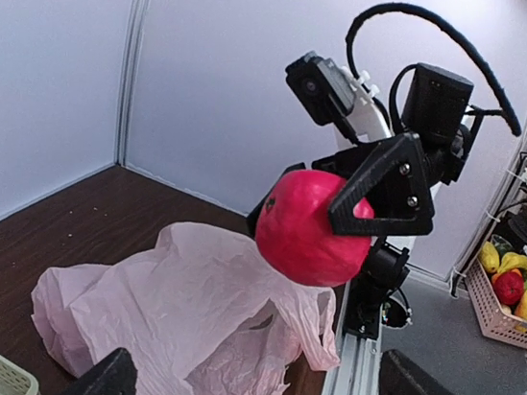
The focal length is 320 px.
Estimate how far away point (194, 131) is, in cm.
83.3
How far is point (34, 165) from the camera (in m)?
0.63
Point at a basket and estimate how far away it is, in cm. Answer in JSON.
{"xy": [498, 325], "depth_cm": 53.2}
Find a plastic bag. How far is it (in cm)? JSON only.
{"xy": [212, 325], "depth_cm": 25.1}
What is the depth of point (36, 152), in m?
0.63
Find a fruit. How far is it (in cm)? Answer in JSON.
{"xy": [296, 239], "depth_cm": 17.8}
